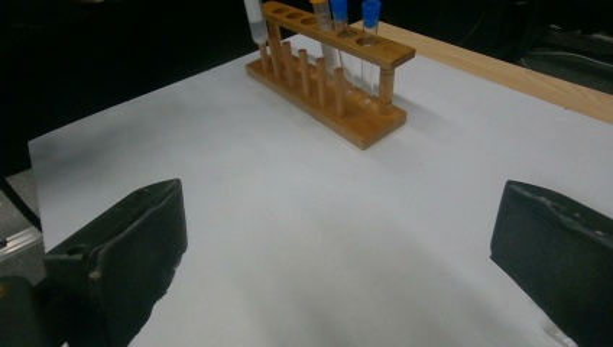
point [456, 253] observed depth ... 0.236m.
camera proximity point [317, 208] vs point [297, 68] ... Point [317, 208].
camera range to point [142, 331] ... 0.218m.
farther of point [498, 284] and point [220, 207] ... Point [220, 207].
Euclidean distance the rack @ [340, 80] to point [317, 208] ... 0.130m.
range to the rack @ [340, 80] ... 0.312m.
